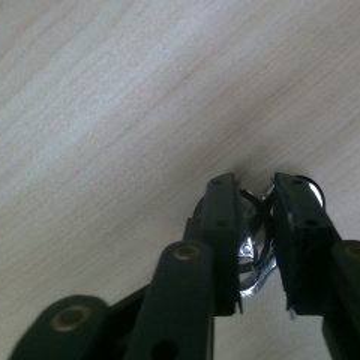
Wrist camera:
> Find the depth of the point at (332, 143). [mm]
108
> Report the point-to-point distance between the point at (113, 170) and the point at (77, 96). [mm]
26
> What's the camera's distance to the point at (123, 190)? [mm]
116
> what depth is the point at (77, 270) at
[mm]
124
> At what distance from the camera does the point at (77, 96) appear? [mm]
110
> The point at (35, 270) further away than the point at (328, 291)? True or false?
True
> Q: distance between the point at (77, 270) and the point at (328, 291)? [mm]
89
